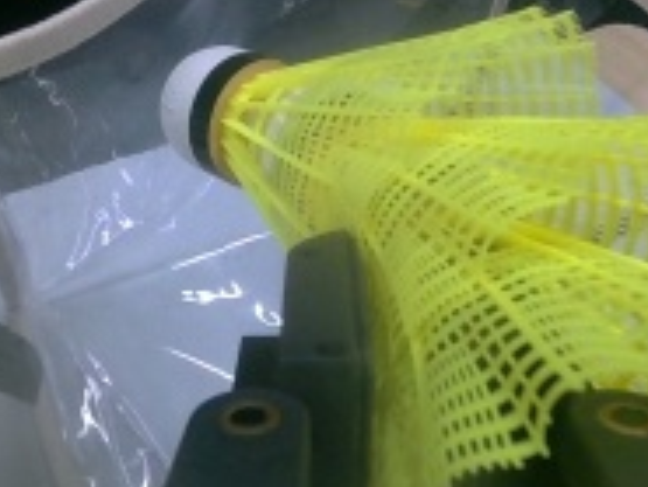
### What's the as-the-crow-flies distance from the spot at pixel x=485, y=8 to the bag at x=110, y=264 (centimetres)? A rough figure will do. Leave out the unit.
21

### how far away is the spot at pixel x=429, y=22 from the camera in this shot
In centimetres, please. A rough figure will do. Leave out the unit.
33

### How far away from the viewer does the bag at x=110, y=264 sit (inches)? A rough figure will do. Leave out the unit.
15

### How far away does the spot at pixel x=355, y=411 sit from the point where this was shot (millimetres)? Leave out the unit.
76

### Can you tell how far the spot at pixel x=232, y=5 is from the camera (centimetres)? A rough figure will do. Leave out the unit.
26

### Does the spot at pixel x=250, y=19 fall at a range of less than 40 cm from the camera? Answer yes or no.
Yes

